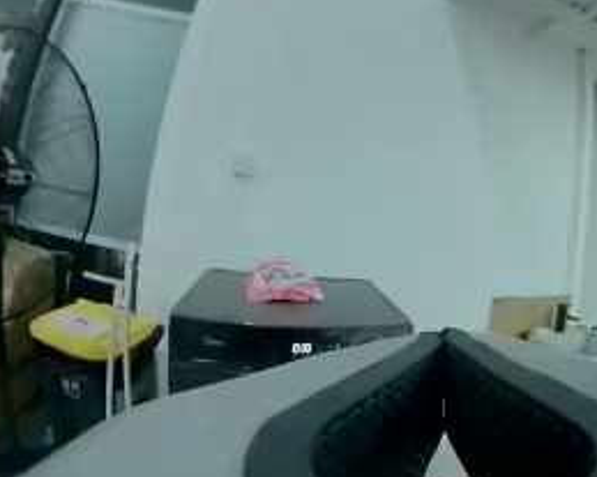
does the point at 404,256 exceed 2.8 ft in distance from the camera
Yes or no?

Yes.

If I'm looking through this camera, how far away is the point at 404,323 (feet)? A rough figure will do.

3 ft.

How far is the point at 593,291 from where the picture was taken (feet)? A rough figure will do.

7 ft.

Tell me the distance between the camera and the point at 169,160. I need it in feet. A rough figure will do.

5 ft.

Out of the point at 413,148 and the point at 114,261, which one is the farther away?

The point at 114,261.

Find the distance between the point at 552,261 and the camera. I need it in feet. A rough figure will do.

6 ft.

